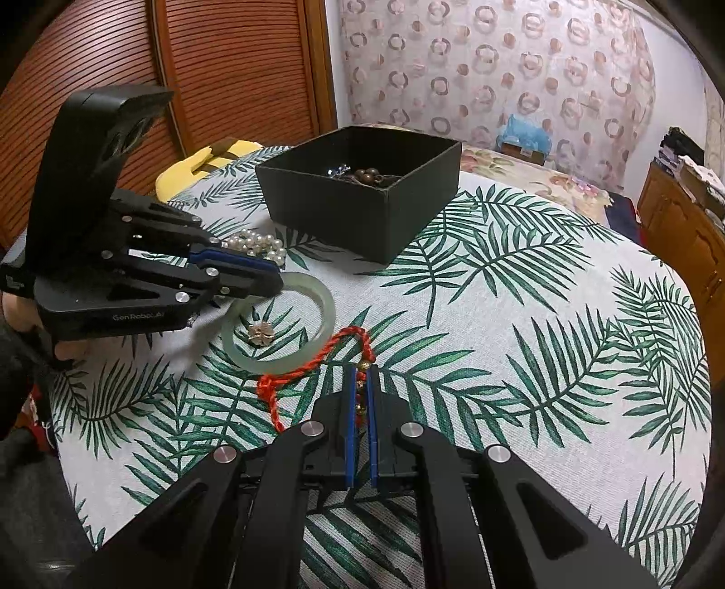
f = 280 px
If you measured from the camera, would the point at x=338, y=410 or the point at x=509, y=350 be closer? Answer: the point at x=338, y=410
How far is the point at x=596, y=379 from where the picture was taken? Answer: ~4.5 inches
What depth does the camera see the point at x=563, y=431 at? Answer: ~4.0 inches
